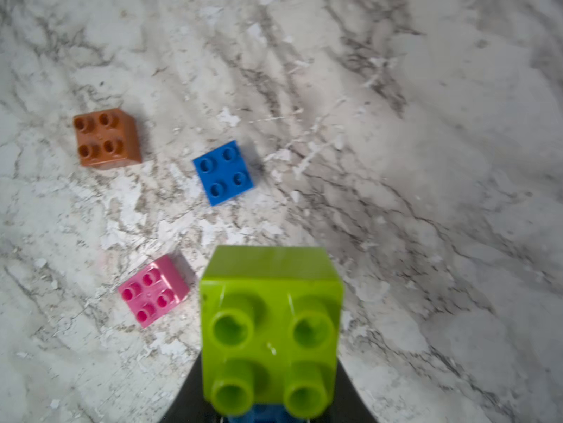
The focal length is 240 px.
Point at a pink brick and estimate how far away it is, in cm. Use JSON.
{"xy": [156, 288], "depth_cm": 15.8}
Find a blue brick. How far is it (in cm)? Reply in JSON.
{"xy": [221, 168], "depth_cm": 15.5}
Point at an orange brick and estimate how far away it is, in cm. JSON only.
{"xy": [107, 128], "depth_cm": 15.2}
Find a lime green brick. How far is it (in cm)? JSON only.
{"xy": [271, 291], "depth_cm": 5.7}
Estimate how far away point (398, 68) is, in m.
0.172
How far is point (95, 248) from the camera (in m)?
0.177
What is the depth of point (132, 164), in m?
0.172
